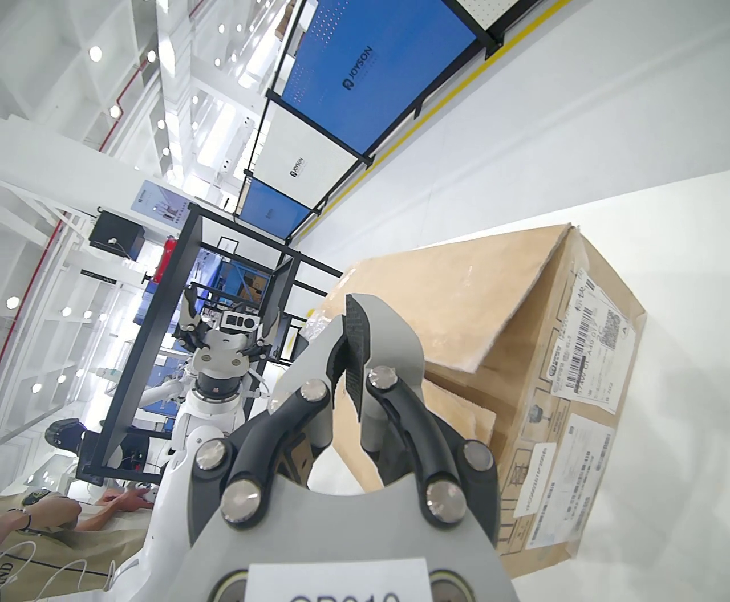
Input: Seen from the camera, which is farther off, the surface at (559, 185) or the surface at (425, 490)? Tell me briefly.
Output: The surface at (559, 185) is more distant.
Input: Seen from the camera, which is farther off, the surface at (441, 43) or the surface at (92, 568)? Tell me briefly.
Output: The surface at (441, 43) is more distant.
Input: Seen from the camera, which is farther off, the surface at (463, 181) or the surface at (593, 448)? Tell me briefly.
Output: The surface at (463, 181) is more distant.
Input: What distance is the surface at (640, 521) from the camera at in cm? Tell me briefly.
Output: 19.7 centimeters.
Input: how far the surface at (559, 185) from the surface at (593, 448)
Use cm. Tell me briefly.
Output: Looks like 114.7 centimeters.
